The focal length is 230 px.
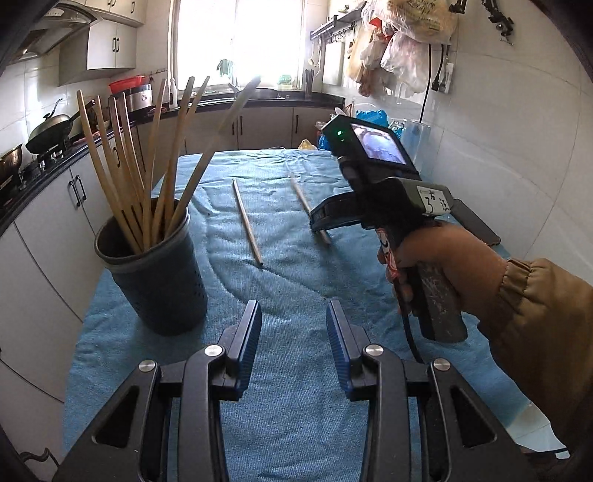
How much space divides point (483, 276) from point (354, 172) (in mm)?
129

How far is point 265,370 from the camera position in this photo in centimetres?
16.7

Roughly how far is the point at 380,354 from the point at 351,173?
141mm

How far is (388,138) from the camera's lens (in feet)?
0.66

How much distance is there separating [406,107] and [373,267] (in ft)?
2.75

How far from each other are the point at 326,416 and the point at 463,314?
0.20 metres

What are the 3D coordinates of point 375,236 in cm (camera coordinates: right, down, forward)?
(11.7, -1.7, 31.8)

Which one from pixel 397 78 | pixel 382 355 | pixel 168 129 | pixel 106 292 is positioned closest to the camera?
pixel 382 355

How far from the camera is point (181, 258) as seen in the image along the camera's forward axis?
15.2 centimetres

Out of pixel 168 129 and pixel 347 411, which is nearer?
pixel 347 411

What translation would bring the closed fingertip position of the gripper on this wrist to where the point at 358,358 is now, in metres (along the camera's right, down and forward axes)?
(0.024, 0.006, -0.056)

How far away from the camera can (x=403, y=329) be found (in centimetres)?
20.1

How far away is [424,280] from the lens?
154 millimetres

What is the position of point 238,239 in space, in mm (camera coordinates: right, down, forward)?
(-73, -12, 291)

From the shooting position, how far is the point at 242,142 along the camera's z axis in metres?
1.38

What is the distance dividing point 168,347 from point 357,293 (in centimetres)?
19.9

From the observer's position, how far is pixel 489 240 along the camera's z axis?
33.1 cm

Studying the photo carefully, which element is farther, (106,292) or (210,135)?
(210,135)

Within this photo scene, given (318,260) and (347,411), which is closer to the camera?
(347,411)

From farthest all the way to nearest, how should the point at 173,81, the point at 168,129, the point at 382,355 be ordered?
the point at 173,81, the point at 168,129, the point at 382,355

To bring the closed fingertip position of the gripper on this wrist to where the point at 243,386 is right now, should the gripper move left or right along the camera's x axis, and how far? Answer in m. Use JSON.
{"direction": "left", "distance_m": 0.019}

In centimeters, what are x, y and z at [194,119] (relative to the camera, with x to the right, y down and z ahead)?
(-65.2, -83.1, 120.5)

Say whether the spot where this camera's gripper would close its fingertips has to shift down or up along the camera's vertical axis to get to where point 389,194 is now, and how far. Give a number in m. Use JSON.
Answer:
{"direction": "up", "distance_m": 0.072}

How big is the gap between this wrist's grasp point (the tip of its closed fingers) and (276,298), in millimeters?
98

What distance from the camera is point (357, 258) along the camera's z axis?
0.28 meters

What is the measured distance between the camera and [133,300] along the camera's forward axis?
0.14 metres

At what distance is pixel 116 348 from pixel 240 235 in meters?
0.21
